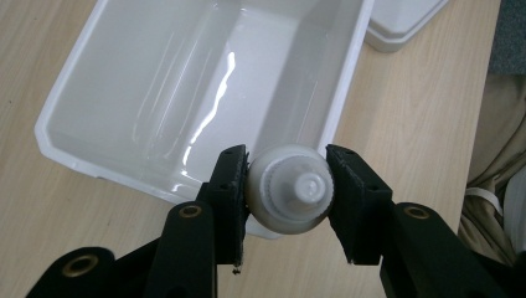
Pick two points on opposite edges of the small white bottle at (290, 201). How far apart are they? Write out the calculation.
Real size ~ 2.8 cm
Endpoints: (290, 144), (290, 234)
Size in the image = 234 - 144 = 90 px
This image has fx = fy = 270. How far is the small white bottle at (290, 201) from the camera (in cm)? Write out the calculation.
Distance from the camera = focal length * real size / size in the image = 270 * 2.8 / 90 = 8.4 cm
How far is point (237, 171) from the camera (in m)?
0.085
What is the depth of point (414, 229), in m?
0.062
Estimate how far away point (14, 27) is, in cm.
34.3
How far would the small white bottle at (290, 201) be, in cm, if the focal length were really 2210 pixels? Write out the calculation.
Distance from the camera = focal length * real size / size in the image = 2210 * 2.8 / 90 = 68.8 cm
